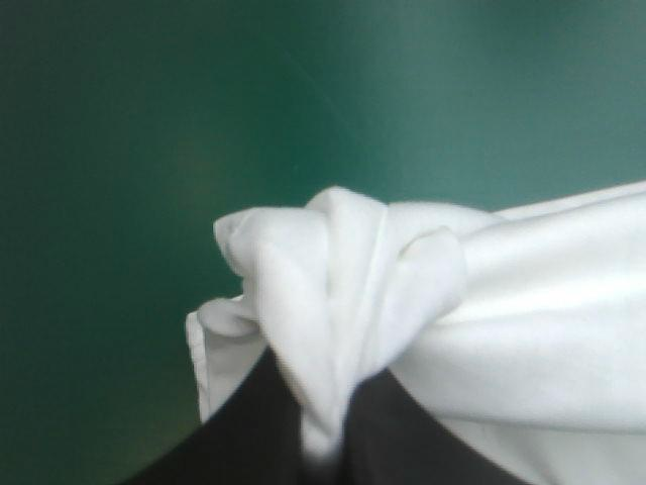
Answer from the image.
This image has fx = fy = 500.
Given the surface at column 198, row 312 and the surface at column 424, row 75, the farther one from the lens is the surface at column 424, row 75.
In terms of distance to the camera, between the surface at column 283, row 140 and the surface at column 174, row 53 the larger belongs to the surface at column 174, row 53.
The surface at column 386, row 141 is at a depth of 23.7 cm.
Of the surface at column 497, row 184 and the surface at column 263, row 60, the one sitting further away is the surface at column 263, row 60.
